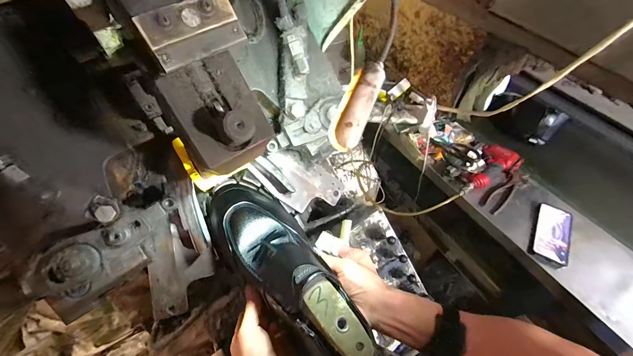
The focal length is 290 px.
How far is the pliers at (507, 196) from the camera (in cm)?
91.6
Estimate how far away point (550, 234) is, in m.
0.802
